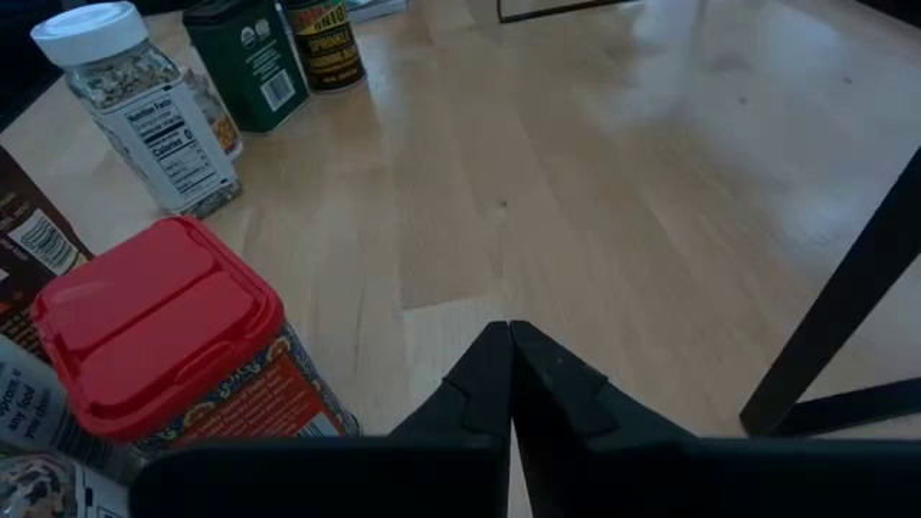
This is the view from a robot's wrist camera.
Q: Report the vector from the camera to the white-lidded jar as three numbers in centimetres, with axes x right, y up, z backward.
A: (-16.1, 8.4, -22.1)
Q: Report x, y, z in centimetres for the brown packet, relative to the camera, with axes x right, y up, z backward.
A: (-17.8, 0.4, -19.6)
